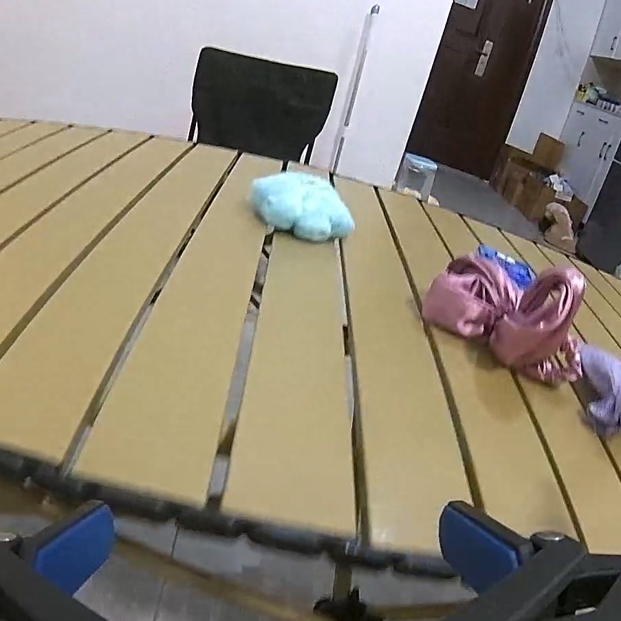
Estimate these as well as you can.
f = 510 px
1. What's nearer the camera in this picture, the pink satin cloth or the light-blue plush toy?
pink satin cloth
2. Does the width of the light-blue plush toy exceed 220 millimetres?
No.
